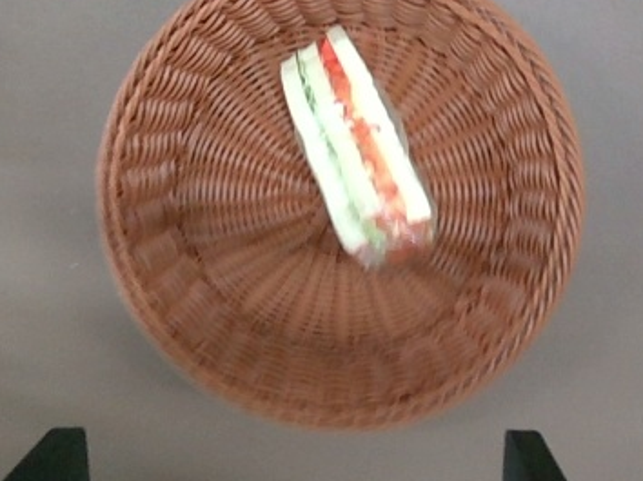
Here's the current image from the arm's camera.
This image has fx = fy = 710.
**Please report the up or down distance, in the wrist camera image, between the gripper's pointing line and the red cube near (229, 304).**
I can't answer that: there isn't a red cube in the photo.

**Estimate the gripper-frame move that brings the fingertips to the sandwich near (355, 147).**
Expressed in the hand's own frame, the displacement to the sandwich near (355, 147) is 0.6 inches right, 2.0 inches up and 8.7 inches forward.

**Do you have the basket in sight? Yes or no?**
Yes

